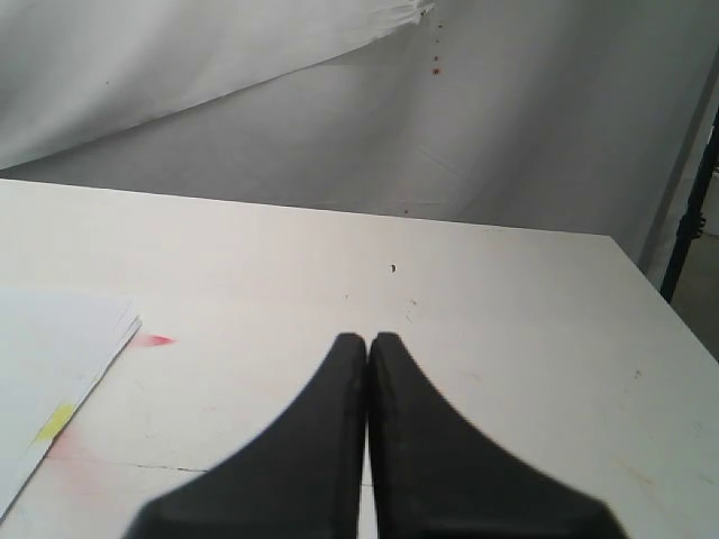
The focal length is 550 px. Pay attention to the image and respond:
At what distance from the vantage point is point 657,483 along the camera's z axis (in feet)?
1.17

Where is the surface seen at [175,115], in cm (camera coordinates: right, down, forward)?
(-29.5, -21.1, 89.5)

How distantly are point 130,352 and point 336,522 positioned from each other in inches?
16.24

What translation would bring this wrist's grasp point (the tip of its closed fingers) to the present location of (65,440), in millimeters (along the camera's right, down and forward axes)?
(-181, 86, 222)

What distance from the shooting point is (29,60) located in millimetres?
849

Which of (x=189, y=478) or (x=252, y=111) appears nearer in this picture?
(x=189, y=478)

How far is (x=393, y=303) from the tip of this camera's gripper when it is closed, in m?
0.40

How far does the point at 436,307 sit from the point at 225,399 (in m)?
0.22

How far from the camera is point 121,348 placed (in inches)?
16.67

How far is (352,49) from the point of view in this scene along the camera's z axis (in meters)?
0.85

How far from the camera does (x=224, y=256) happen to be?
567mm

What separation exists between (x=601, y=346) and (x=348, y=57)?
0.57 m

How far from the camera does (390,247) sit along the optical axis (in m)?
0.62

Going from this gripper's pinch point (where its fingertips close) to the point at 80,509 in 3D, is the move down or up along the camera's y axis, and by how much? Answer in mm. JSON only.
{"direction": "down", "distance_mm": 109}

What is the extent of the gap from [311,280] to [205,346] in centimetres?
13.7

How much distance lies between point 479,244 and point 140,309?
0.38m

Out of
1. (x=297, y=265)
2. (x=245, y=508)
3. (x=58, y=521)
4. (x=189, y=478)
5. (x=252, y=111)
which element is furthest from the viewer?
(x=252, y=111)

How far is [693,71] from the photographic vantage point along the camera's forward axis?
34.65 inches

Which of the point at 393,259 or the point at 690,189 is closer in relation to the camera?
the point at 393,259

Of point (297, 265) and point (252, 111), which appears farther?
point (252, 111)

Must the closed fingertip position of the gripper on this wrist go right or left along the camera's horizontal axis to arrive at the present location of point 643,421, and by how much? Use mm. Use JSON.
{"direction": "right", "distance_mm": 205}

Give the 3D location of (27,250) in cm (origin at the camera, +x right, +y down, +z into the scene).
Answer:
(-32.2, 0.5, 54.2)

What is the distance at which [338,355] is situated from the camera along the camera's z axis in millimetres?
104

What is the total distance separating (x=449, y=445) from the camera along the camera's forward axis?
0.239ft

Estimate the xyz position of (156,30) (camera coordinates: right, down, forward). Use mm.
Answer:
(-301, -321, 832)

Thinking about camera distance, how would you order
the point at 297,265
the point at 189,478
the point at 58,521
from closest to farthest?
the point at 58,521 → the point at 189,478 → the point at 297,265

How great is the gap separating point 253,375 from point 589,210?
2.489ft
